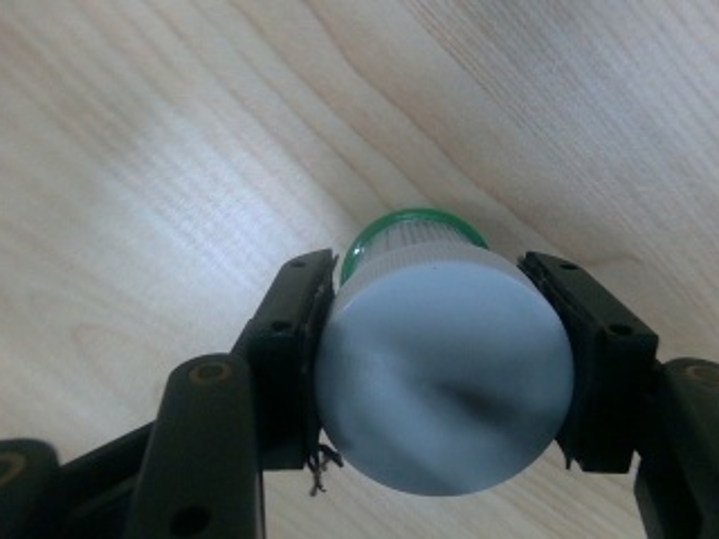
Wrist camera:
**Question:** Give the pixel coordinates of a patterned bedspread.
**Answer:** not found

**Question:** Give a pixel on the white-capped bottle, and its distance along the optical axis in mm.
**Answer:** x=437, y=376, 75mm

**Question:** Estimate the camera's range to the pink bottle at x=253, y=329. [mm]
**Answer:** not in this picture

